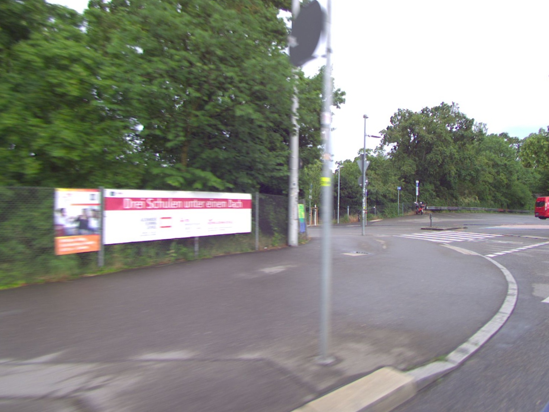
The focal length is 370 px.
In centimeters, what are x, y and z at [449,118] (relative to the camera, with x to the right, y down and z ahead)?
(2035, -972, 4236)

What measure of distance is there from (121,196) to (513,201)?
2664 inches

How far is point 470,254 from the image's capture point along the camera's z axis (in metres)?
10.3

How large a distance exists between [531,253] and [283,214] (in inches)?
297

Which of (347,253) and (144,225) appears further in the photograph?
(347,253)

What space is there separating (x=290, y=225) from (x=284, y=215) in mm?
1068

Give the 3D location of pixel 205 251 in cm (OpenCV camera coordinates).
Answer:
(-164, 104, 889)

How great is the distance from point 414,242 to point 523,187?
5952 centimetres

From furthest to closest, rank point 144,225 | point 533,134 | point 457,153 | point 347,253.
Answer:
point 457,153 > point 533,134 > point 347,253 > point 144,225

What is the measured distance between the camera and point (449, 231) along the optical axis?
67.5 feet

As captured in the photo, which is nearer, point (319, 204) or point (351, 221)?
point (351, 221)

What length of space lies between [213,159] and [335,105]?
6453 millimetres

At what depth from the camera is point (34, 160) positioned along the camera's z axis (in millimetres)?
7824

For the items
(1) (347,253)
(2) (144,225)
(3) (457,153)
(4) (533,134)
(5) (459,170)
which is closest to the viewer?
(2) (144,225)

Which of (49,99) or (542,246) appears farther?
(542,246)

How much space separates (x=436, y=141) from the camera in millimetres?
41218

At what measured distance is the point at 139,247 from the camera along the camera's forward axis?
795 cm

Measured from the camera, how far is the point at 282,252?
32.5 ft

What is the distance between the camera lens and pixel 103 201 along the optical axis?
22.9ft

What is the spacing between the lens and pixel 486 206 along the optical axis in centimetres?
5335

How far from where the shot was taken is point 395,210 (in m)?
39.3

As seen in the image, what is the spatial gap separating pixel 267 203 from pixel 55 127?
8358 mm

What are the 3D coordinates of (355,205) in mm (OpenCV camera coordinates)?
(8479, -22, 38376)
